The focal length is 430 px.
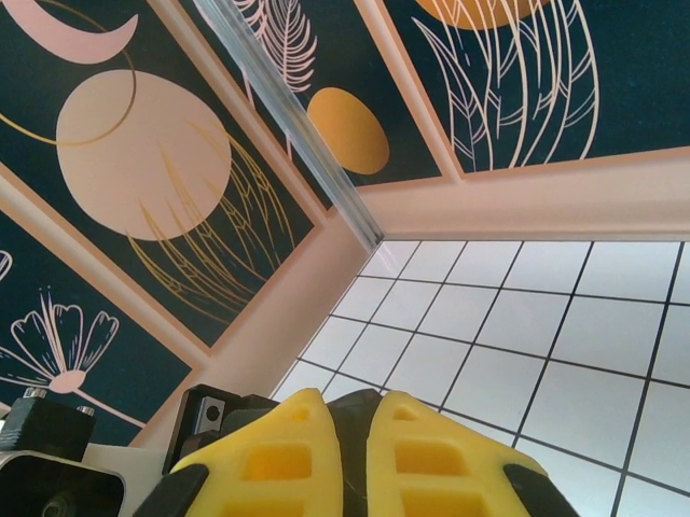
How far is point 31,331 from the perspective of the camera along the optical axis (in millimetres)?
557

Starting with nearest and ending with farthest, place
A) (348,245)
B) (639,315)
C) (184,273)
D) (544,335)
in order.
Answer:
(639,315)
(544,335)
(184,273)
(348,245)

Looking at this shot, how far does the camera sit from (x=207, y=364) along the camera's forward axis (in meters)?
0.719

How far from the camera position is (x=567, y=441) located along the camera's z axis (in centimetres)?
42.6

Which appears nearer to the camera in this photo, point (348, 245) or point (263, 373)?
point (263, 373)

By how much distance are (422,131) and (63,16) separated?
52.4 centimetres

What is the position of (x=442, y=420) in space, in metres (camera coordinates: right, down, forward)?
(0.018, 0.029, 0.077)

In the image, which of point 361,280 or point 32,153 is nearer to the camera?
point 32,153

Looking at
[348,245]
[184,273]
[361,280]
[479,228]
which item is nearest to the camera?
[184,273]

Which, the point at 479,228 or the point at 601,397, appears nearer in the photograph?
the point at 601,397

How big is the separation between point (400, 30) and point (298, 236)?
0.409 meters

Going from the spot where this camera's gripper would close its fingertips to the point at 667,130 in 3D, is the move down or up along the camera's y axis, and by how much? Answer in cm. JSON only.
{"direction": "up", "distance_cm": 18.1}

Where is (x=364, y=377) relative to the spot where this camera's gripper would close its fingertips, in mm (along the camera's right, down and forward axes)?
(28, 137, 544)

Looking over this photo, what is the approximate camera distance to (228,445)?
0.070 metres

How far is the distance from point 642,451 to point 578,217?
0.339 meters

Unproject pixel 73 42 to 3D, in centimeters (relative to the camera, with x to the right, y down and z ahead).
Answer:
(-36.9, -30.1, 57.4)

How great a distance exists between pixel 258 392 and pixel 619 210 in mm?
633

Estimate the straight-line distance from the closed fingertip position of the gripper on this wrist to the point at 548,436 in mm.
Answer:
431

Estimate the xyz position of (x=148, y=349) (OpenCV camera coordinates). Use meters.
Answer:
(-0.304, 0.134, 0.656)

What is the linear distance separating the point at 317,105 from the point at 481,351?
0.498m

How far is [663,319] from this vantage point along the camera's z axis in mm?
462

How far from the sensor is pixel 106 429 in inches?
24.36

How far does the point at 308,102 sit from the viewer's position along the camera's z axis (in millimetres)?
762

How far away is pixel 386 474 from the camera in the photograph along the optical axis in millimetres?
61

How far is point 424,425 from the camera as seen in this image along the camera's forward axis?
0.075m

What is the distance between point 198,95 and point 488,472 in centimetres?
74.7

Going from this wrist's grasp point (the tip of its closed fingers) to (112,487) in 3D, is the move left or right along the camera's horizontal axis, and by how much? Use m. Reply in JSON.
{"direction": "left", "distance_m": 0.070}
